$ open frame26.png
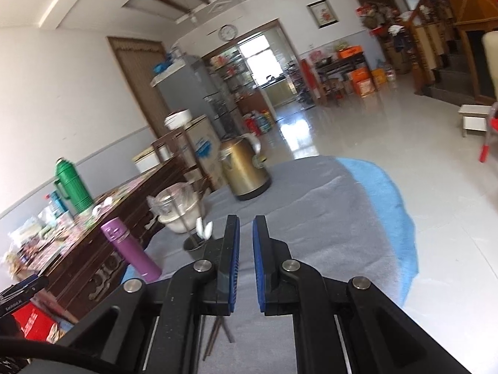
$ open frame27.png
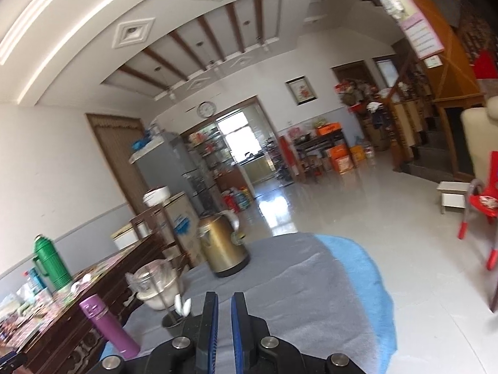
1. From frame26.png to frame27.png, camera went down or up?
Up.
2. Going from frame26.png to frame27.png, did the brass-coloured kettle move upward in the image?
No.
